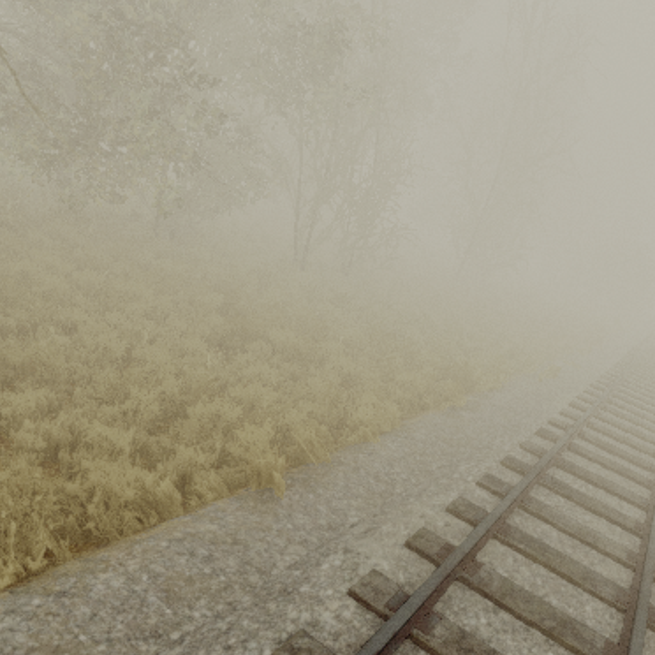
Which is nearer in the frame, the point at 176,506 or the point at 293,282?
the point at 176,506

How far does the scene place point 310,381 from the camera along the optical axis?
29.1ft

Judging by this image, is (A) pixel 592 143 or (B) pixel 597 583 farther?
(A) pixel 592 143

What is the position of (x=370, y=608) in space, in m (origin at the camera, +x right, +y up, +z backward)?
(0.32, -2.10, -3.90)

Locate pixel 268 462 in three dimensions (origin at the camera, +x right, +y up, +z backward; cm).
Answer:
(-57, -136, -549)

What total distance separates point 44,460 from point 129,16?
10.9 meters

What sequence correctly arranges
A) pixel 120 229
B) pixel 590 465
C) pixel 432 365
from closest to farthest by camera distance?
pixel 590 465
pixel 432 365
pixel 120 229

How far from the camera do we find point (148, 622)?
3496 millimetres

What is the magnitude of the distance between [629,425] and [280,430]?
809cm

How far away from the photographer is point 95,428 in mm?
5564

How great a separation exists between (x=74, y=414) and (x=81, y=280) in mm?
4930

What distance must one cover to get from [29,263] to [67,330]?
192 centimetres

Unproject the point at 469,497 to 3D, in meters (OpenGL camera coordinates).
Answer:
(1.63, -1.97, -6.12)

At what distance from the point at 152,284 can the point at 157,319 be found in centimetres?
145

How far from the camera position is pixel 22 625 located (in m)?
3.27

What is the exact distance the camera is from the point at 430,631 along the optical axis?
3.76 metres

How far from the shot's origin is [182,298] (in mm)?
11883

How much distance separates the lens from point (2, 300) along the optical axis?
8763 millimetres

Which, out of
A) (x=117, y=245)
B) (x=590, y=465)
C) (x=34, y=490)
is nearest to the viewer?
(x=34, y=490)

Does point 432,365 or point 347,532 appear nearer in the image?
point 347,532

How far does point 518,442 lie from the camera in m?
8.35

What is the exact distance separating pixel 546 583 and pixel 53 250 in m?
10.6

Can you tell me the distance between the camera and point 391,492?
6.05m
